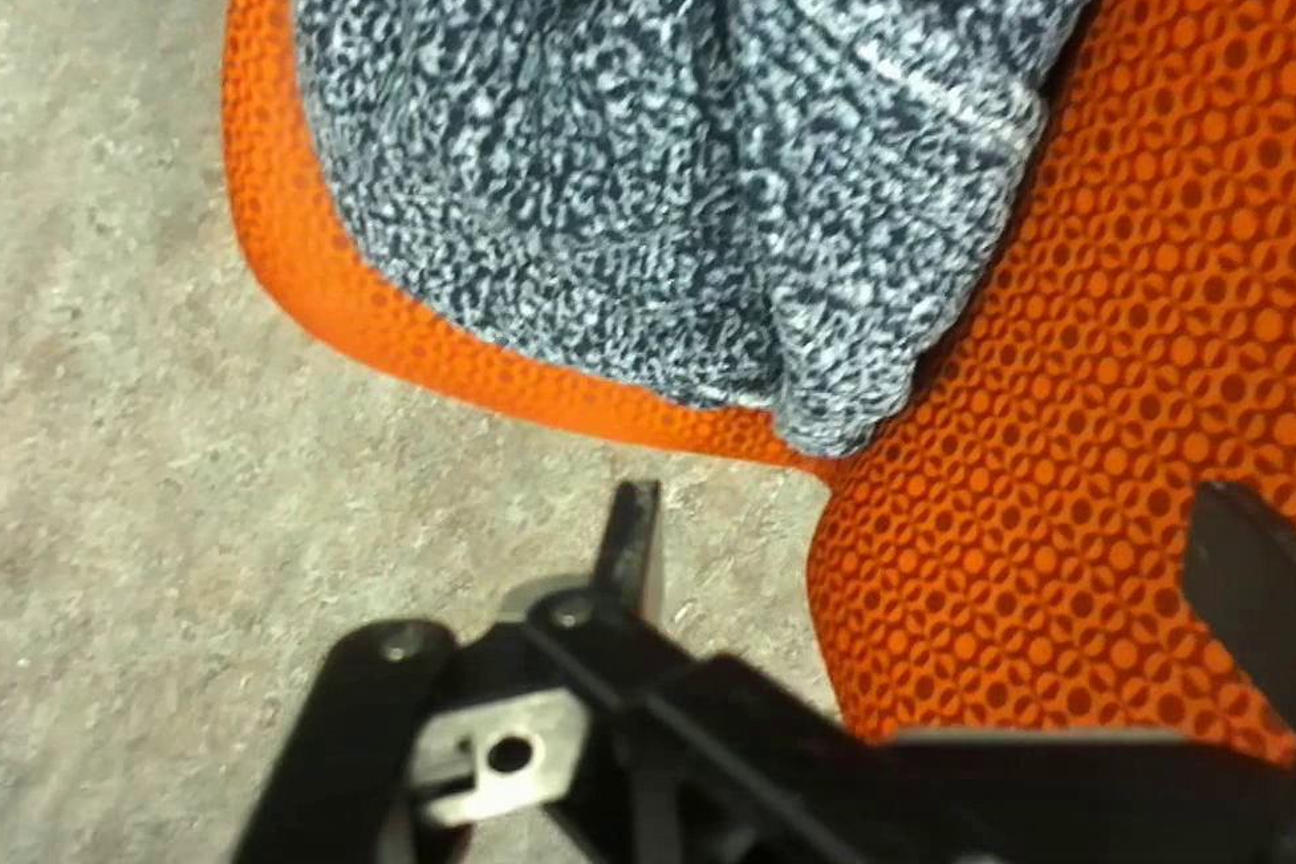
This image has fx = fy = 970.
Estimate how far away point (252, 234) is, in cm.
66.2
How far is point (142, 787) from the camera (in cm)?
161.5
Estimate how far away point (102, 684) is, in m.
1.502
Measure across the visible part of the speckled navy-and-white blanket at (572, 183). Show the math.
Real span ≈ 40.3 cm
Opposite edges: (325, 183), (1022, 183)
Apparent span = 1022 − 325 = 697 px
